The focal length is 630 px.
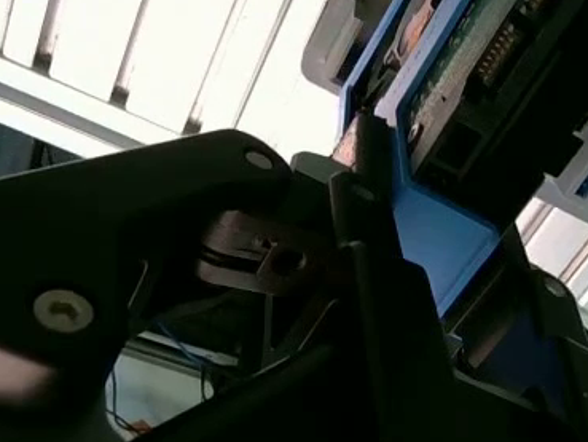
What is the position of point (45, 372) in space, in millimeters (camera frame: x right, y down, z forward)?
(-25, 15, 67)

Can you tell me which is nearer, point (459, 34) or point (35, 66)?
point (459, 34)

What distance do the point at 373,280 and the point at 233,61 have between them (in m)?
0.257

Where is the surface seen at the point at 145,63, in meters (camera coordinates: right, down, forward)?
(-0.074, -0.080, 0.331)

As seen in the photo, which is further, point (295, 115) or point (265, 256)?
point (295, 115)

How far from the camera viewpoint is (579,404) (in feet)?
0.276

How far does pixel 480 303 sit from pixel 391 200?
0.099ft

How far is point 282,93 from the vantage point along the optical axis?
332mm

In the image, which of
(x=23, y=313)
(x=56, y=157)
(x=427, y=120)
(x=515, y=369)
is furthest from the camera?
(x=56, y=157)

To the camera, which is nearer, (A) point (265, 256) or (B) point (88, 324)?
(B) point (88, 324)

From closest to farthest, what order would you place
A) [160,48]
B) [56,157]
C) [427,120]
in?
[427,120]
[160,48]
[56,157]

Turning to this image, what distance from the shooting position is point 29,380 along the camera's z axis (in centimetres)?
6.8

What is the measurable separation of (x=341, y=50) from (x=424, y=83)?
0.140 metres

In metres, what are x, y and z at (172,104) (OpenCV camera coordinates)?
(-0.062, -0.061, 0.341)

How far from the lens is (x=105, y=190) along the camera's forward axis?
0.300ft

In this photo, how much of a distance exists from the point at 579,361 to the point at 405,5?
16.6cm

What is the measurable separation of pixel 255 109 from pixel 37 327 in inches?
10.93

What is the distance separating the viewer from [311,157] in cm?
12.8

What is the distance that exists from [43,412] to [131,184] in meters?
0.036

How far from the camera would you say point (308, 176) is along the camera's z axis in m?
0.119

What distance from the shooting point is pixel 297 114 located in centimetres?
33.7

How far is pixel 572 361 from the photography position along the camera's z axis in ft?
0.304

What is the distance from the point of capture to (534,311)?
11.0 cm
